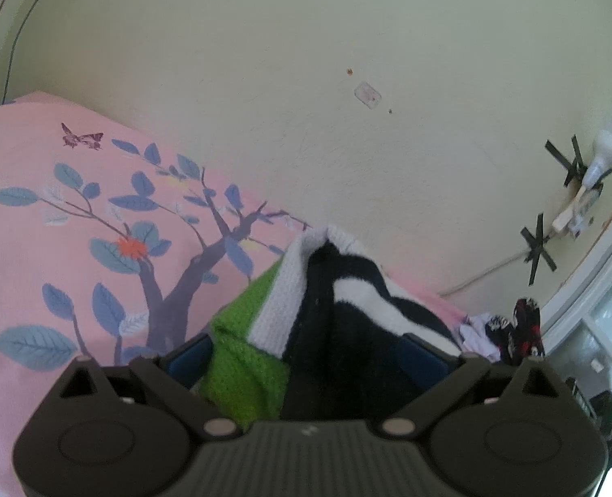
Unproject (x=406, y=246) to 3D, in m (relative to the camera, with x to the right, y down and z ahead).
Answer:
(0.172, -0.005, 0.503)

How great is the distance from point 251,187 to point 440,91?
12.26 inches

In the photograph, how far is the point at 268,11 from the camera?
0.293m

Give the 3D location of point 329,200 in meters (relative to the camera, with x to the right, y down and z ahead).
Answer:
(0.035, -0.071, 0.444)

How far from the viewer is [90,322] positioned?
5.12 inches

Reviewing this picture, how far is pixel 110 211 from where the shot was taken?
214 mm

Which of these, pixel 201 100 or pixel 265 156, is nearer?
pixel 201 100

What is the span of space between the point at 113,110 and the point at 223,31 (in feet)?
0.603

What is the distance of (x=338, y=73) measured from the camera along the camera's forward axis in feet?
1.141

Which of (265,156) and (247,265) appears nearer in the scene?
(247,265)

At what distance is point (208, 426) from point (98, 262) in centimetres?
16.1

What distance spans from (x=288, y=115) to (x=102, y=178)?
0.243m

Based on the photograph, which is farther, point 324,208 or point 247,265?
point 324,208

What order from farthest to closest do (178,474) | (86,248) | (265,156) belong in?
1. (265,156)
2. (86,248)
3. (178,474)

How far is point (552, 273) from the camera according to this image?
1.987 ft

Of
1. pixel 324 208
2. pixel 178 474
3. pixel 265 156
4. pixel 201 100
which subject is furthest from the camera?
pixel 324 208

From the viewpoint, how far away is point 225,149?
385mm

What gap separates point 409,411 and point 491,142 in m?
0.500

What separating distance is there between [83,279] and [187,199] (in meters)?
0.185

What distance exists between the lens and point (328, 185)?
43.0 centimetres

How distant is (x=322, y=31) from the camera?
0.315m

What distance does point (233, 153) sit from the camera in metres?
0.390

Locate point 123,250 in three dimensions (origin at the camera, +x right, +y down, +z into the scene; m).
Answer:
(-0.133, 0.000, 0.191)
